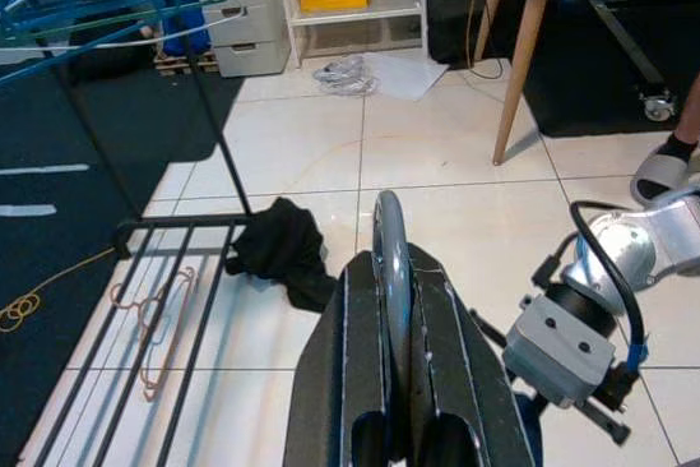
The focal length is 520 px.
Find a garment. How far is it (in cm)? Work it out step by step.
Pixel: (278, 249)
Edge pixels: (245, 230), (324, 269)
Span in the image = √((324 − 245)² + (269 − 230)²) = 88 px
Actual span ≈ 20.9 cm
Depth = focal length × actual span ÷ span in the image = 520 × 20.9 ÷ 88 = 123.5 cm
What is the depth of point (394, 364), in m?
0.077
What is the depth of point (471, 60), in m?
1.973
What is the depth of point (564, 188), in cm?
139.7
